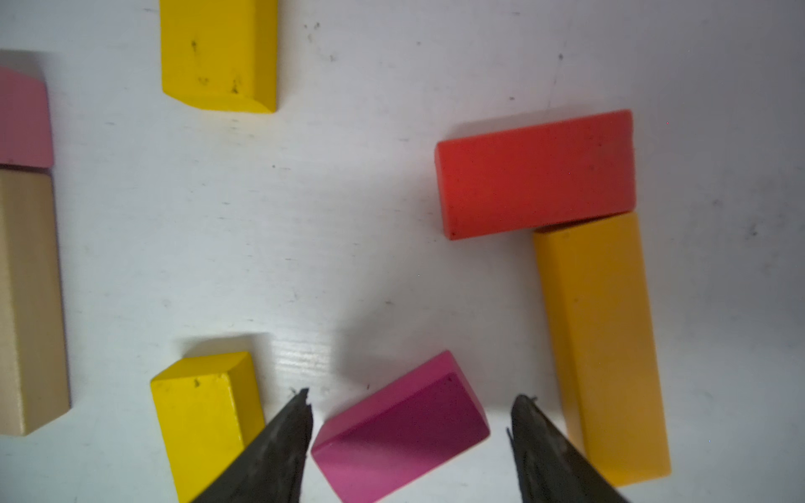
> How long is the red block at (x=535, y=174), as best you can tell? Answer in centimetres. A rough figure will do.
Around 6 cm
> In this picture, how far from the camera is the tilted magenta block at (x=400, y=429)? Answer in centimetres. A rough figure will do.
Around 10 cm
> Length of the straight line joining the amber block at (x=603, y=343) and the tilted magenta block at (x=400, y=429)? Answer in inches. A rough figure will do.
Around 3 in
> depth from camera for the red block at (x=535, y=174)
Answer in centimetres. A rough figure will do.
Around 9 cm
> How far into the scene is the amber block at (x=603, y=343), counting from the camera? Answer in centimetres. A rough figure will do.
Around 10 cm
